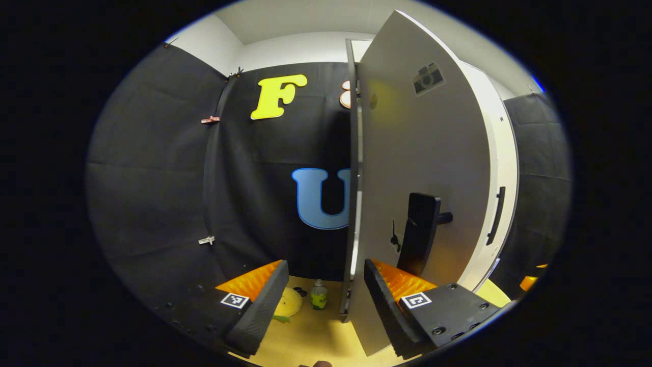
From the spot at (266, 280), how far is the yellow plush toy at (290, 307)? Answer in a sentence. The actual distance between the spot at (266, 280) and the yellow plush toy at (290, 307) is close to 0.512 metres.
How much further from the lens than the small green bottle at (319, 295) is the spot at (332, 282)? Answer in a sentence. The spot at (332, 282) is more remote from the camera than the small green bottle at (319, 295) by 0.239 metres.
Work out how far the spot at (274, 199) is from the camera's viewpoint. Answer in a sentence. Seen from the camera, the spot at (274, 199) lies at a depth of 0.698 metres.
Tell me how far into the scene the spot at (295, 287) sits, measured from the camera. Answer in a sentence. The estimated depth of the spot at (295, 287) from the camera is 0.607 metres.
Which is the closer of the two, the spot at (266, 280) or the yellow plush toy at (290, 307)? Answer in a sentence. Between the spot at (266, 280) and the yellow plush toy at (290, 307), the one that comes first in depth is the spot at (266, 280).
